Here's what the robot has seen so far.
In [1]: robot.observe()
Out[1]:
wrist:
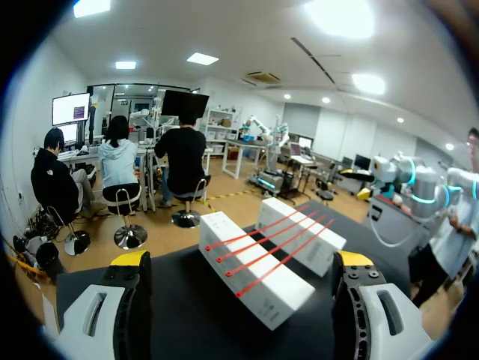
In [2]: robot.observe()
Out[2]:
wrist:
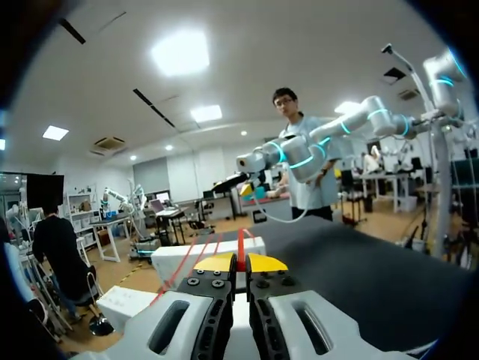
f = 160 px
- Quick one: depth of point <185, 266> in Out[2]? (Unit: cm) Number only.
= 31.8
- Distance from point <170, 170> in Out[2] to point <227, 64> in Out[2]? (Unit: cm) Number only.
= 408.0
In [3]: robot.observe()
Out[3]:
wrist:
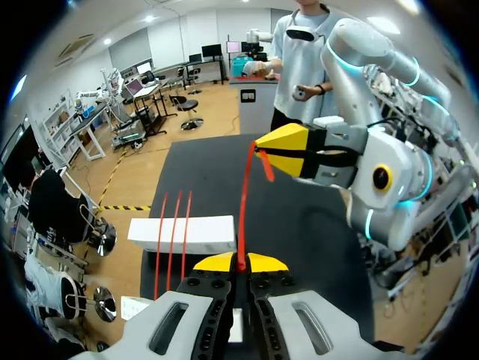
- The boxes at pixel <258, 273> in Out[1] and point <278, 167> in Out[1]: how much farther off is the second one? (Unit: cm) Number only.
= 492.2
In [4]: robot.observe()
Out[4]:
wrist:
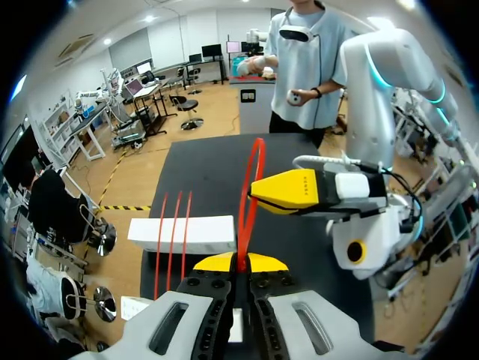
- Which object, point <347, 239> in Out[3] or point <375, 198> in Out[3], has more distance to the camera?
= point <347, 239> in Out[3]
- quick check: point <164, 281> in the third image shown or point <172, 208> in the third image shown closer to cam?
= point <164, 281> in the third image shown
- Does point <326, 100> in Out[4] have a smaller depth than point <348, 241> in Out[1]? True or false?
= false
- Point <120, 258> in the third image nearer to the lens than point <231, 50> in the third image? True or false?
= true
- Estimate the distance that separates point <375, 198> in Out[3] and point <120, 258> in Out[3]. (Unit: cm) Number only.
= 174.0
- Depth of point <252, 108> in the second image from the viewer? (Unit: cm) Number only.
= 325.2
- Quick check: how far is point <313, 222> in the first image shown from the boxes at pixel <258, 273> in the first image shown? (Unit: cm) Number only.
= 26.3
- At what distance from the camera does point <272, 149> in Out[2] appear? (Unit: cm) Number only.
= 62.1
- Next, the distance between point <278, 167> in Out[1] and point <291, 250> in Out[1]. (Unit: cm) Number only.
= 490.1
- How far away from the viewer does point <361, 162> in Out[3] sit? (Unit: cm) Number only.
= 14.3
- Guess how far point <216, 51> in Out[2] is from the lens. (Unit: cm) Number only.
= 140.5
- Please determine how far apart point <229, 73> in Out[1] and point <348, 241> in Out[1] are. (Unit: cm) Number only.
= 447.8
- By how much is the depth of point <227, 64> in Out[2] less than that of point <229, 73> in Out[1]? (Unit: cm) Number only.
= 180.5
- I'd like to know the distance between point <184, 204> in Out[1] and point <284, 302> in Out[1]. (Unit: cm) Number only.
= 205.3
